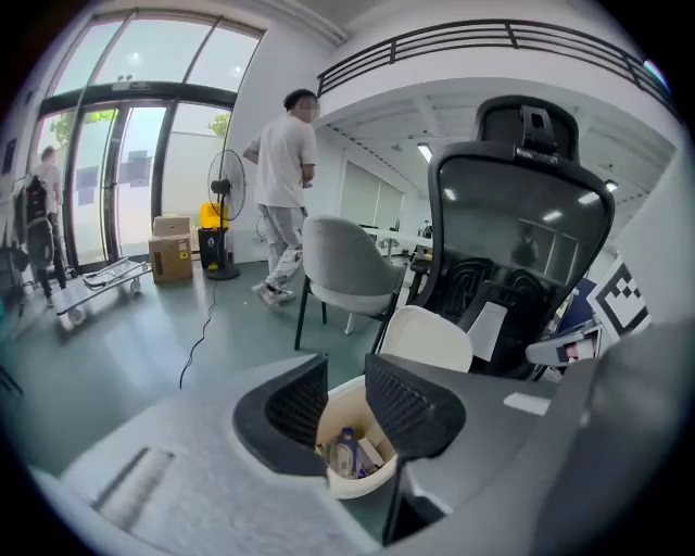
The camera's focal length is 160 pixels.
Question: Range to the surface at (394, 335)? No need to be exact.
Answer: About 14 inches

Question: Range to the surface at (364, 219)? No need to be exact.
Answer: About 183 inches

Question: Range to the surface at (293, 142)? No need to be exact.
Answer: About 34 inches

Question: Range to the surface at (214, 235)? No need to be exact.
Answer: About 71 inches

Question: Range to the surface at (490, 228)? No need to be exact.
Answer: About 14 inches

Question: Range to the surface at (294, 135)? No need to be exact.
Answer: About 34 inches

